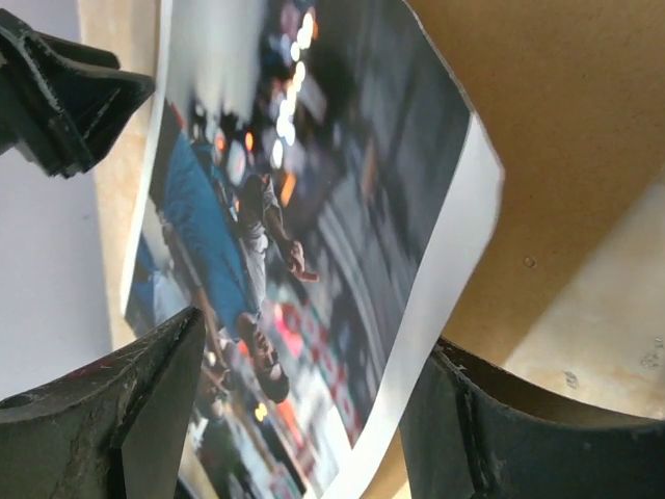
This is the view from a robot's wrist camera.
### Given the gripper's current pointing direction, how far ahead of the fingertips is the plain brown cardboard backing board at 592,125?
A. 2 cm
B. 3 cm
B

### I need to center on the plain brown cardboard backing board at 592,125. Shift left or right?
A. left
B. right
B

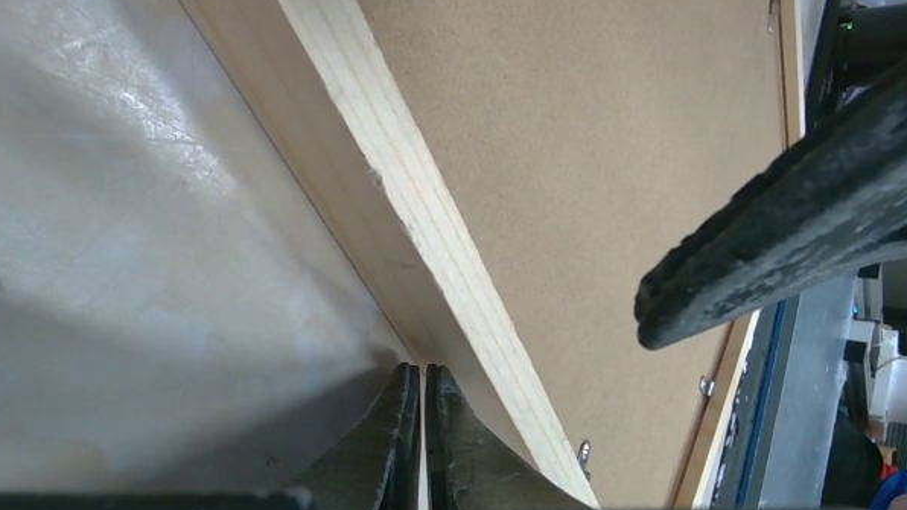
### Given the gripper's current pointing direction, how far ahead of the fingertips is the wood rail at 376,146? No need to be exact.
1 cm.

